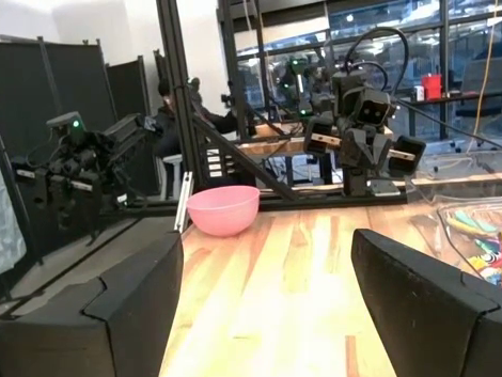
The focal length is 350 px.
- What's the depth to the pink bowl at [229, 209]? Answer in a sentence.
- Measured from the camera, the pink bowl at [229, 209] is 62.9cm away.
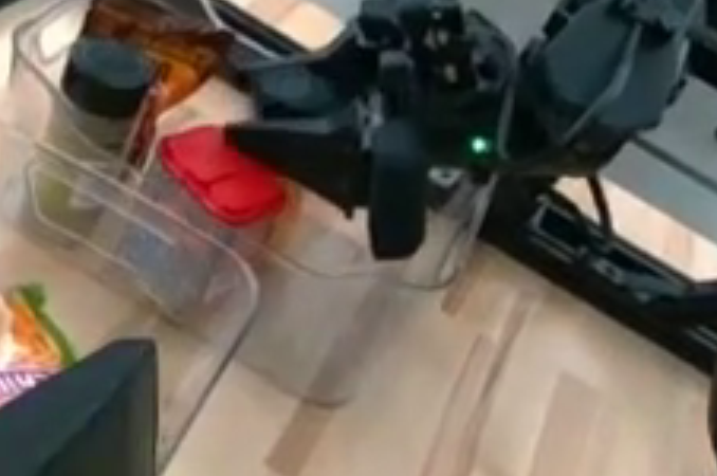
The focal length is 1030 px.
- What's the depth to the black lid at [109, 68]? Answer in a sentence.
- Measured from the camera, the black lid at [109, 68] is 51.6cm away.
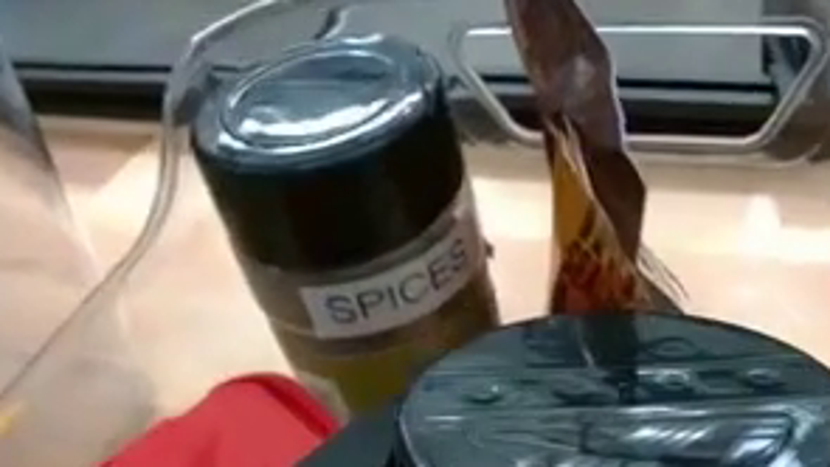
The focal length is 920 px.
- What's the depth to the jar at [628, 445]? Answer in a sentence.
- Measured from the camera, the jar at [628, 445] is 8.2cm away.
